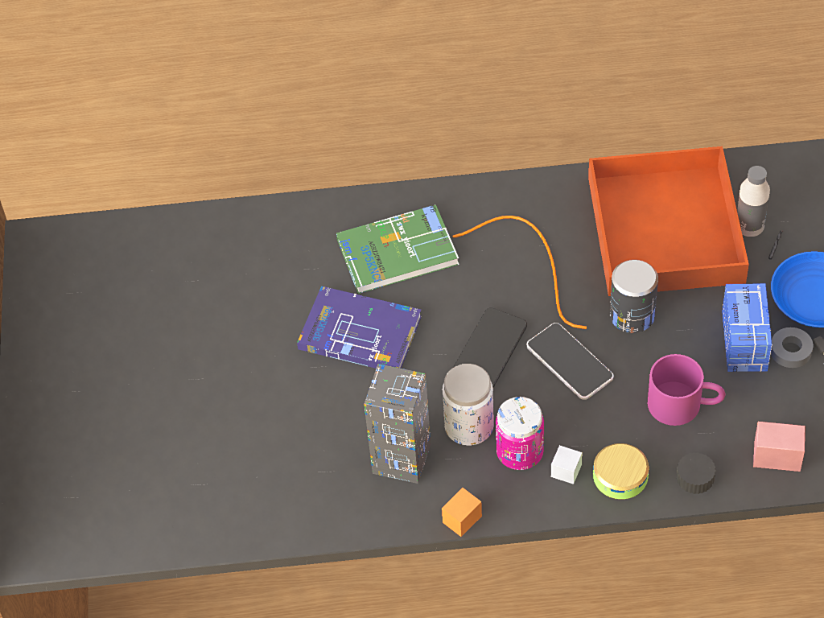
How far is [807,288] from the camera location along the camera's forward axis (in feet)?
10.870

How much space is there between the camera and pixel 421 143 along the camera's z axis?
4.609 metres

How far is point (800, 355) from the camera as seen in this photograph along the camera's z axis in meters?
3.219

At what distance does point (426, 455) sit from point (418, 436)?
108 mm

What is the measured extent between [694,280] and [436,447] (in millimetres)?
523

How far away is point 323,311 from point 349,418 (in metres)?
0.205

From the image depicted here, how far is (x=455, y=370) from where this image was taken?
3.103 m

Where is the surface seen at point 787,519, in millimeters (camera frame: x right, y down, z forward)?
(748, 419, 3994)

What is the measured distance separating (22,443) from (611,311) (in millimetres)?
975

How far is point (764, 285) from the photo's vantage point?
10.603ft

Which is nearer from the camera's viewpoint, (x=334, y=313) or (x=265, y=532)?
(x=265, y=532)

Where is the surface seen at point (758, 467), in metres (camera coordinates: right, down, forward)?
(0.540, 0.248, 3.123)

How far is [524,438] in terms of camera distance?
306.7 centimetres

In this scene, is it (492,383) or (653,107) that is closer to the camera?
(492,383)

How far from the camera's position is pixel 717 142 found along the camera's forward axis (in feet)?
14.995

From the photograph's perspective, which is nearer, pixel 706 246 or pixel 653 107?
pixel 706 246

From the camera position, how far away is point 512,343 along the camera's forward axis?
10.735ft

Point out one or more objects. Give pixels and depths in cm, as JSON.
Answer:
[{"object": "phone", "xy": [570, 360], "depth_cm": 324.7}]
